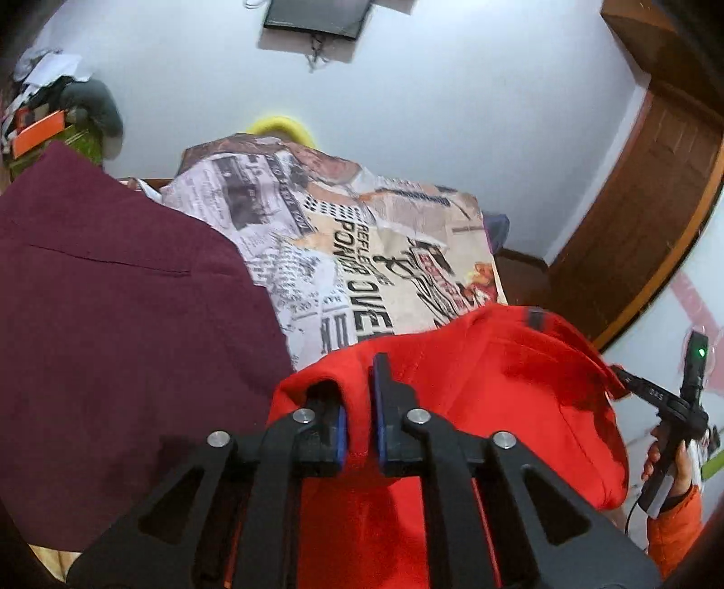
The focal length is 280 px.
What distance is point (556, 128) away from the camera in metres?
1.115

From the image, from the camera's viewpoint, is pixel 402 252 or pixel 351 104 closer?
pixel 402 252

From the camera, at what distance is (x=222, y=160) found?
1.320 ft

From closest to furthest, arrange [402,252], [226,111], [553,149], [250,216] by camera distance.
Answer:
[250,216], [402,252], [226,111], [553,149]

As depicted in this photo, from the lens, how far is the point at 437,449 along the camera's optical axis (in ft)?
0.204

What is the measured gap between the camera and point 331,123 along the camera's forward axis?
1.052 metres

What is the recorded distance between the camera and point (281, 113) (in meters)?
0.975

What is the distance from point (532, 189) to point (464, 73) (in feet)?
2.817

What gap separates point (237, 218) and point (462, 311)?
395 mm

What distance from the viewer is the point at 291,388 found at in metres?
0.095

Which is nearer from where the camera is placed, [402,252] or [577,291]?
[402,252]

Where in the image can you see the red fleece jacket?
(498, 399)

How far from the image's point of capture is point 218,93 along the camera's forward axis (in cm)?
82.9

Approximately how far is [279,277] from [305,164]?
304 mm

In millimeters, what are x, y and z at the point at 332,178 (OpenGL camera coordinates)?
(-66, 240, -553)

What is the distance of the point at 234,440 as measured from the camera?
6.4 centimetres

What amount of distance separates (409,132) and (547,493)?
1353mm

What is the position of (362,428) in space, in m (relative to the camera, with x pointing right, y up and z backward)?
(0.000, -0.044, -0.082)
